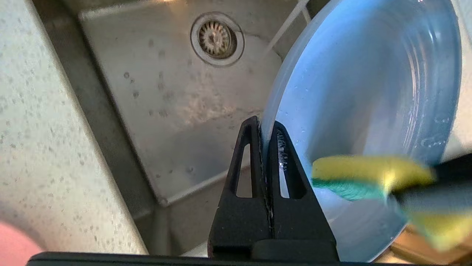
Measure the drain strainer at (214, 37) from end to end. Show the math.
Real span ≈ 11.8 cm
Edges: (194, 22), (240, 57)
Apparent span = sqrt((240 - 194)^2 + (57 - 22)^2) = 58 px
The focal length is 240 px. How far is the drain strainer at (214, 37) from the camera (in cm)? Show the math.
Distance from the camera = focal length * real span / apparent span = 240 * 11.8 / 58 = 48.8 cm
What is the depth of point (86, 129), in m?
0.233
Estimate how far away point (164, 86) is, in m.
0.466
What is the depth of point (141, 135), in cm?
44.8
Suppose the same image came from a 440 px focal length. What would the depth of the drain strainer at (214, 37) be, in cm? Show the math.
Distance from the camera = focal length * real span / apparent span = 440 * 11.8 / 58 = 89.5 cm
